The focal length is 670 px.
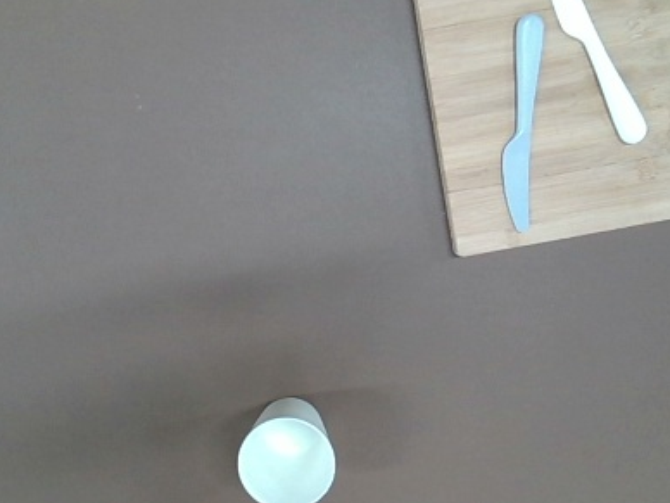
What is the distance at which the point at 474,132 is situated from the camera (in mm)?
559

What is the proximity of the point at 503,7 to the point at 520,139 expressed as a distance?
0.106 metres

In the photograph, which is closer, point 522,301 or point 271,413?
point 271,413

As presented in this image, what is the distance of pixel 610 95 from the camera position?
56.1 cm

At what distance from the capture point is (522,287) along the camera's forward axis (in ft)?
1.918

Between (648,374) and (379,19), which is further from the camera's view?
(648,374)

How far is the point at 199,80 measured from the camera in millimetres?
559

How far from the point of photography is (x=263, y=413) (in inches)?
21.72

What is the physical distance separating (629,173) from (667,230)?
0.211 feet

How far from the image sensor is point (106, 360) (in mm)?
581

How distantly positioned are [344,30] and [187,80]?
13.6 cm

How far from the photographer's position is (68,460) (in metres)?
0.589

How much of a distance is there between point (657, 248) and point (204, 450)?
0.437 metres

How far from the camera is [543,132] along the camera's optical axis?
561 mm

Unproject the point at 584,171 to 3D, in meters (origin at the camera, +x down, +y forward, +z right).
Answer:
(-0.066, 0.565, 0.209)

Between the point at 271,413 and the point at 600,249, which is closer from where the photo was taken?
the point at 271,413

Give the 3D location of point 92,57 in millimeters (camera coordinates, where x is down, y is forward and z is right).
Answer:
(-159, 555, -201)

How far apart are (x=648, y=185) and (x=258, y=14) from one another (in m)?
0.356

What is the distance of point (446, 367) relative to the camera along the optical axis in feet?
1.937

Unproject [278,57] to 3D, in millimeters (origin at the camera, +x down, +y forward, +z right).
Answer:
(-159, 559, -47)

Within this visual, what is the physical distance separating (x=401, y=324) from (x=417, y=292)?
0.100 feet
